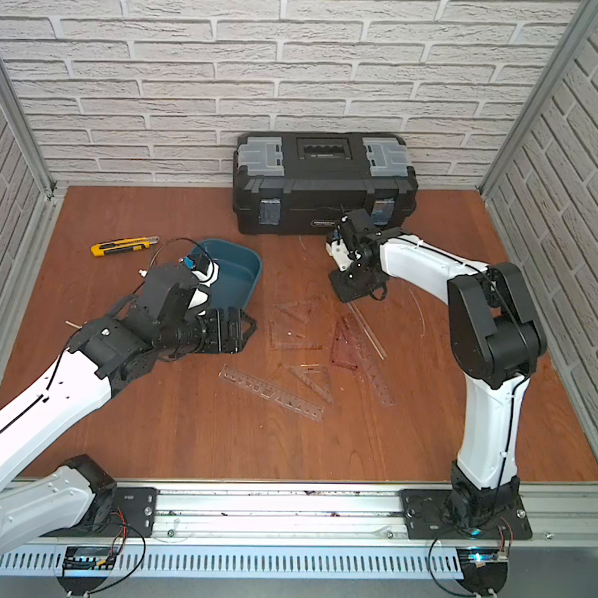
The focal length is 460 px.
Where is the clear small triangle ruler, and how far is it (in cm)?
(316, 378), 90.3 cm
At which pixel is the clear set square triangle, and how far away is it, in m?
(281, 337), 0.954 m
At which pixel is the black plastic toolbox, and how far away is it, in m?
(350, 183), 0.999 m
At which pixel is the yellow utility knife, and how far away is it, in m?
(119, 245), 1.097 m
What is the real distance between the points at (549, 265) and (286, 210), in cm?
59.2
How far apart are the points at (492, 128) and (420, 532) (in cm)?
89.1
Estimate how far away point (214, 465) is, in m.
0.807
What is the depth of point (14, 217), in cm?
111.0
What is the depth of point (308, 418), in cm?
85.9
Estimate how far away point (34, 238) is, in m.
1.169
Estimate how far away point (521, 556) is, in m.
0.723
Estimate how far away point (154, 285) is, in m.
0.566
